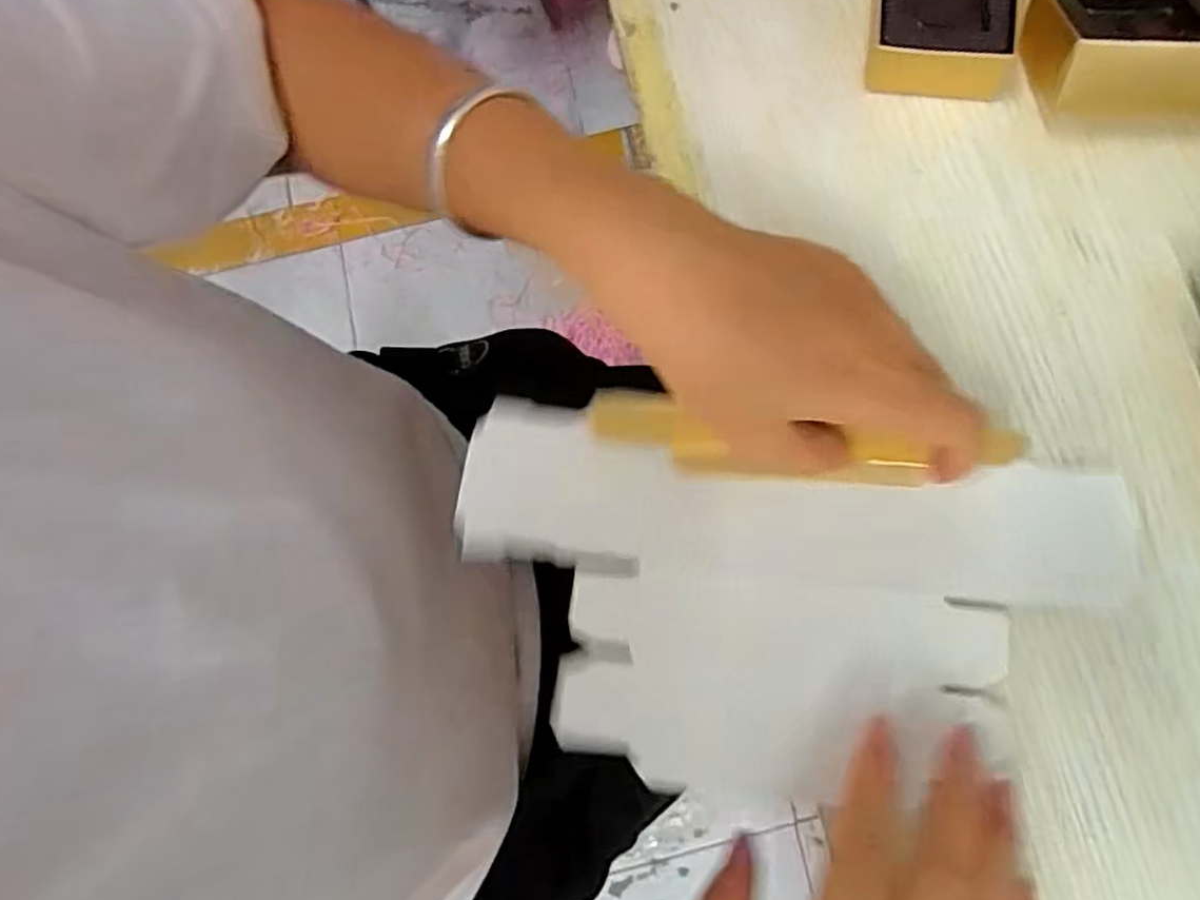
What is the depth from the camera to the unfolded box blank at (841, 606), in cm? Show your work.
Edge pixels: (457, 515), (1139, 589)
True size across the line of sight ≈ 25.1 cm
Size in the image = √((1139 - 457)² + (589 - 515)²) = 686 px
Focal length ≈ 730 px
Distance from the camera = focal length · true size / size in the image = 730 · 25.1 / 686 = 26.7 cm
